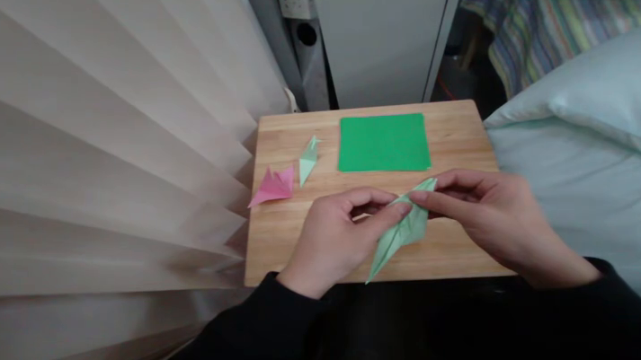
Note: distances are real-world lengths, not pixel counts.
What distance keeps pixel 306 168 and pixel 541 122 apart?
38.3 cm

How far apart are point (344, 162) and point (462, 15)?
1.044 m

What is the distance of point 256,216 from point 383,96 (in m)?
0.579

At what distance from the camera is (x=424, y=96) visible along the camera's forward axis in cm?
78.3

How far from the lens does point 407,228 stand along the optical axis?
24.4cm

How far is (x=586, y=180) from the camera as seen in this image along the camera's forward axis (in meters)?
0.349

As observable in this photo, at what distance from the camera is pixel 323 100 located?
882mm

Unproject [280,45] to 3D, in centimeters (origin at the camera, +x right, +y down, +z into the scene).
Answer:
(-9.3, -44.2, 77.6)

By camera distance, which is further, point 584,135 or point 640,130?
point 584,135

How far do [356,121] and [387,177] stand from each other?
0.159 meters

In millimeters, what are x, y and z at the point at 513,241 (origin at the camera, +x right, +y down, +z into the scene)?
(132, 55, 178)

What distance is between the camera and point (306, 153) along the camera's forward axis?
501mm

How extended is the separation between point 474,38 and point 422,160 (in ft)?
3.067

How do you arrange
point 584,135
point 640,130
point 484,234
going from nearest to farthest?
point 484,234 → point 640,130 → point 584,135

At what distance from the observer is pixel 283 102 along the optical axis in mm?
718

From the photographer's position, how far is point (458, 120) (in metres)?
0.500

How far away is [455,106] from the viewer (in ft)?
1.717

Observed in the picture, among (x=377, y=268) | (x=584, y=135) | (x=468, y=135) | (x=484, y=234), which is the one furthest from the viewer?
(x=468, y=135)

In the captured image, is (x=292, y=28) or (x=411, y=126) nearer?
(x=411, y=126)

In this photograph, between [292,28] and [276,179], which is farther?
[292,28]

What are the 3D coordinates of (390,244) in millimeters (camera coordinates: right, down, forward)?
(63, 76, 243)

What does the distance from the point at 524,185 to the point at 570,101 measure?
0.245 m

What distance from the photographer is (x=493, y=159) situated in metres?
0.440
